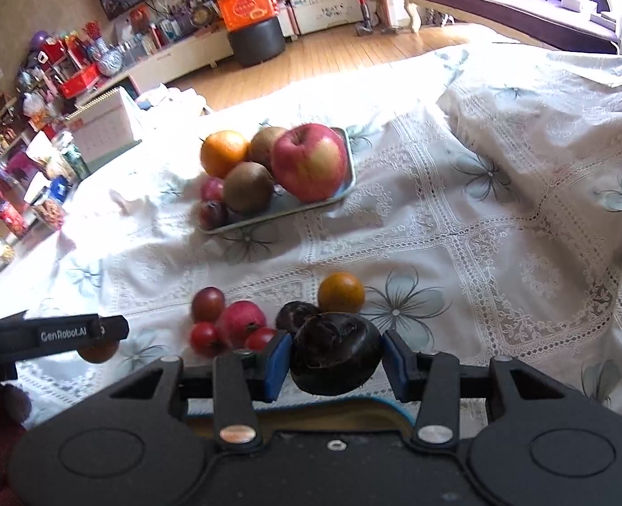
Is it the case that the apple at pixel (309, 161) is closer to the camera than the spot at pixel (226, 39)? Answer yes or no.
Yes.
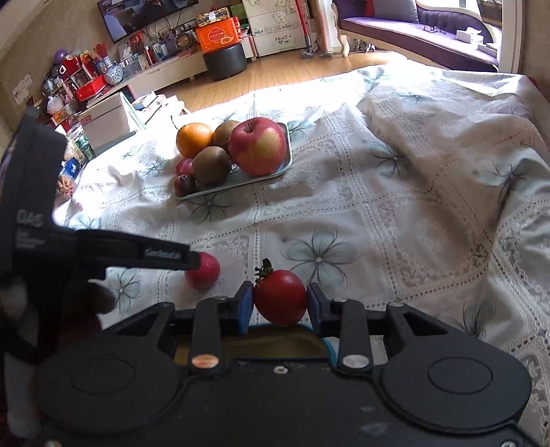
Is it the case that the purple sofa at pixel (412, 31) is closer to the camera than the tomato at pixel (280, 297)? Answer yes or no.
No.
